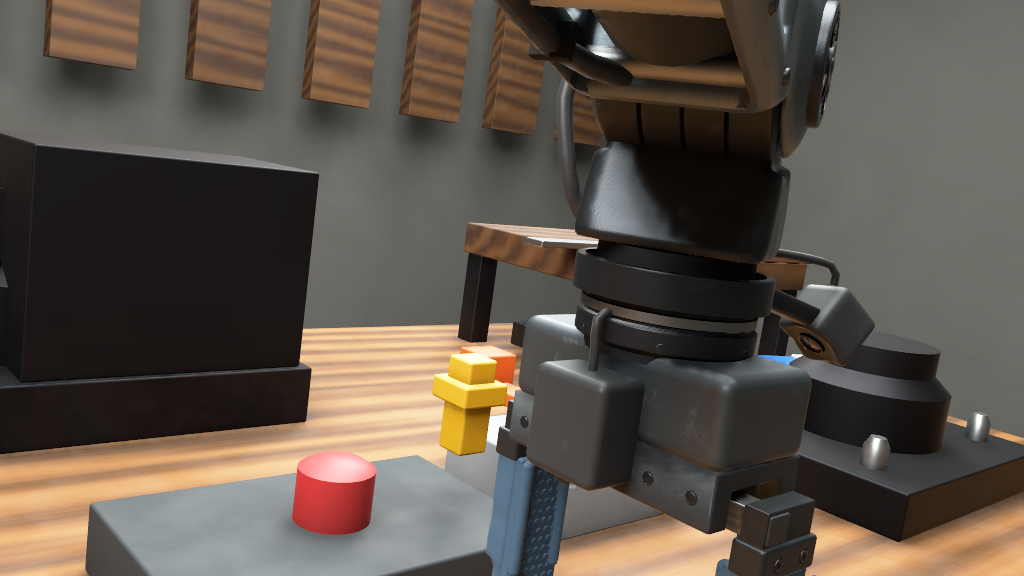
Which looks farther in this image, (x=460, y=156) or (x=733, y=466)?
(x=460, y=156)

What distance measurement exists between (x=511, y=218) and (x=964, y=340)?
4.736ft

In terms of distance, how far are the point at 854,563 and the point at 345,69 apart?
200.5cm

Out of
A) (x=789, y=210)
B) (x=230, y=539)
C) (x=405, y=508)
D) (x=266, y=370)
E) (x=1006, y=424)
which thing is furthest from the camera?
(x=789, y=210)

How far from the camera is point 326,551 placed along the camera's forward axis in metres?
0.467

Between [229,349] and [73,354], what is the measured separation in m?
0.120

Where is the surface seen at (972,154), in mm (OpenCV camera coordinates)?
(1356, -393, 2630)

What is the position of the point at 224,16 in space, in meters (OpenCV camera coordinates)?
(-0.684, -0.646, 2.126)

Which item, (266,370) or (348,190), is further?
(348,190)

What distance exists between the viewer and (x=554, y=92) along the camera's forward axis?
3021 millimetres

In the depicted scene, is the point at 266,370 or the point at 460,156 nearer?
the point at 266,370

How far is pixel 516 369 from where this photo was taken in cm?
109.7

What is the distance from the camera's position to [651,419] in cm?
29.2

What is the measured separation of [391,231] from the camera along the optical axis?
2.700m

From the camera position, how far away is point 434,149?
9.000ft

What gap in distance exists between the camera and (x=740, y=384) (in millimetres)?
273

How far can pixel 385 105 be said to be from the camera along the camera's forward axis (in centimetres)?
259.8

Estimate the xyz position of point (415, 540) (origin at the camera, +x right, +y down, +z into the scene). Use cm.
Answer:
(-5.3, 14.0, 49.5)

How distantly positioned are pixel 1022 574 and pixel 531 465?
513 millimetres

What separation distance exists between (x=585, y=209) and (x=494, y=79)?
98.17 inches

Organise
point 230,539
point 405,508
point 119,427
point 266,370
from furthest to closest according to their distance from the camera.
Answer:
point 266,370 → point 119,427 → point 405,508 → point 230,539

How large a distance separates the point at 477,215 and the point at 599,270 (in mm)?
2626

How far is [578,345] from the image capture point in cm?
31.6
